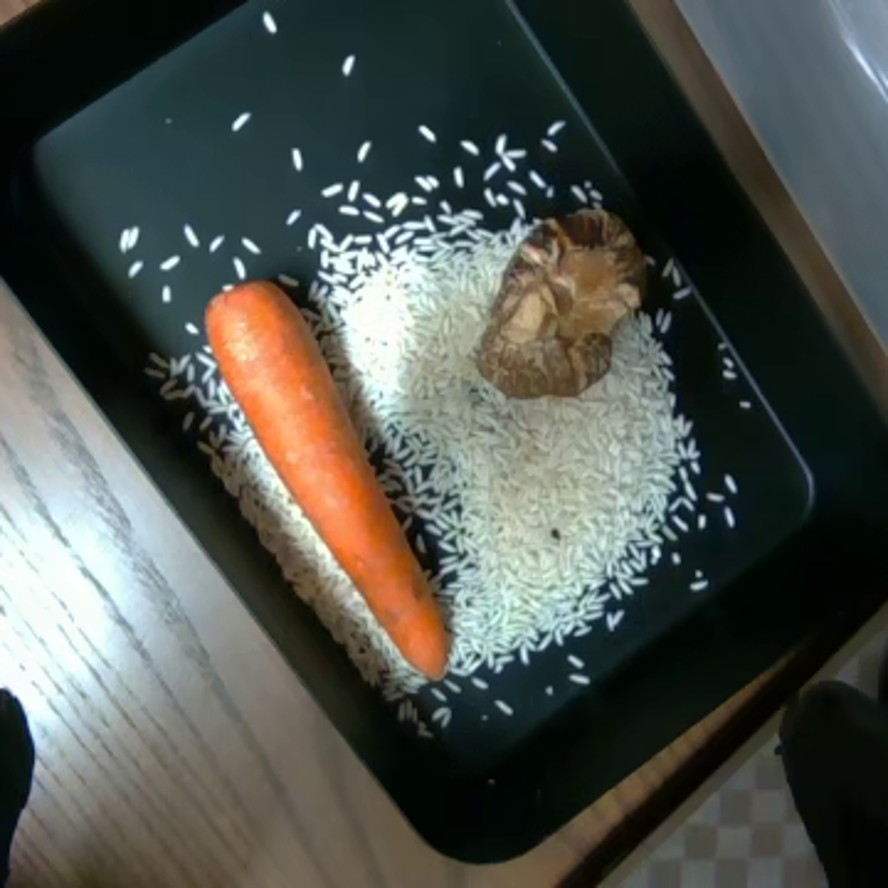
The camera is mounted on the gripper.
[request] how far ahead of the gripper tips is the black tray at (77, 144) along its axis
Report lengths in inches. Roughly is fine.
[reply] About 8 in, forward only.
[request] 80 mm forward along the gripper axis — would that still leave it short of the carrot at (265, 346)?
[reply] Yes.
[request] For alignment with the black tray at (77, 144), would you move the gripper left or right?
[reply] Looks like left.
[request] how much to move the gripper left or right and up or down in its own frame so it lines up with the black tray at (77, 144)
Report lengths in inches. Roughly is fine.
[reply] The gripper should go 4 in left and 2 in up.
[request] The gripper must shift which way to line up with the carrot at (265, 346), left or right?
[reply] Should be left.
